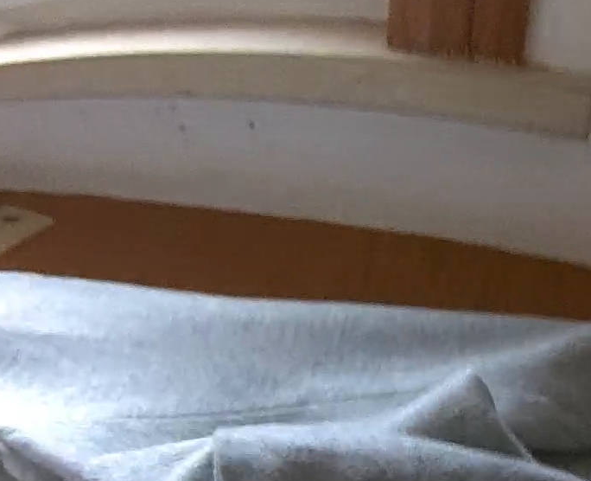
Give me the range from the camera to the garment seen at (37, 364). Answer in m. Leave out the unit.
0.262
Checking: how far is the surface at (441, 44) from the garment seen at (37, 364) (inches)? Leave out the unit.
10.2
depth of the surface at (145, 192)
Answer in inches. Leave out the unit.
18.1
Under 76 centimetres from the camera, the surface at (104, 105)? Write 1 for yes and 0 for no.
1
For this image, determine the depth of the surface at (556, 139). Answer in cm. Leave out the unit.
34.7
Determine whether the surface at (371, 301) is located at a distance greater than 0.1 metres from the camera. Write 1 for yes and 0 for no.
1
